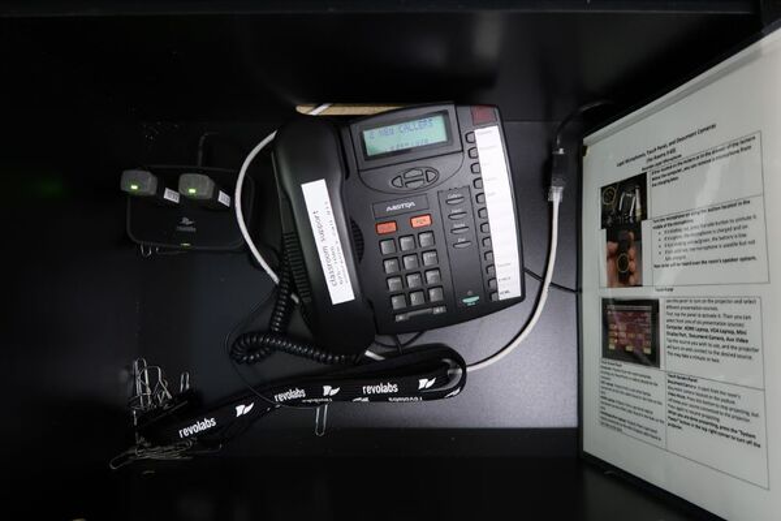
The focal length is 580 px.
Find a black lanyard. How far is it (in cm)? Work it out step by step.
Location: (320, 391)
Opposite edges: (141, 433), (464, 362)
Size in pixels = √((464 − 141)² + (433 − 362)²) = 331 px
Actual size ≈ 29.4 cm
Distance from the camera = focal length × actual size / size in pixels = 580 × 29.4 / 331 = 51.5 cm
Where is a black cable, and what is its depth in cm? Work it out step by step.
Location: (279, 334)
Opposite edges: (242, 334), (357, 362)
Size in pixels = √((357 − 242)² + (362 − 334)²) = 118 px
Actual size ≈ 10.7 cm
Distance from the camera = focal length × actual size / size in pixels = 580 × 10.7 / 118 = 52.6 cm
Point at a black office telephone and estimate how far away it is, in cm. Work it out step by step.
Location: (398, 222)
Opposite edges: (284, 240), (513, 201)
Size in pixels = √((513 − 284)² + (240 − 201)²) = 232 px
Actual size ≈ 19.4 cm
Distance from the camera = focal length × actual size / size in pixels = 580 × 19.4 / 232 = 48.5 cm
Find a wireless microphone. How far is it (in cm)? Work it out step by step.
Location: (147, 186)
Opposite edges: (121, 177), (178, 201)
Size in pixels = √((178 − 121)² + (201 − 177)²) = 62 px
Actual size ≈ 5.2 cm
Distance from the camera = focal length × actual size / size in pixels = 580 × 5.2 / 62 = 48.6 cm
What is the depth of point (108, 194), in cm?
50.7
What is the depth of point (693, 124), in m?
0.423
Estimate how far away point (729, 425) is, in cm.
39.0
